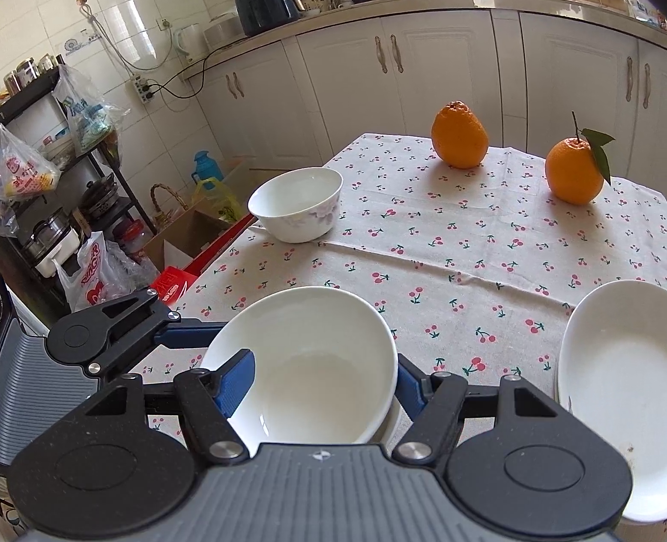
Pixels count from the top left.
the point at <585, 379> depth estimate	6.9 inches
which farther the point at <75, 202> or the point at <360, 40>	The point at <75, 202>
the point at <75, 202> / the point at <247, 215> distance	43.1 inches
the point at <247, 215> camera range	34.0 inches
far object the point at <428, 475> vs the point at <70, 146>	The point at <70, 146>
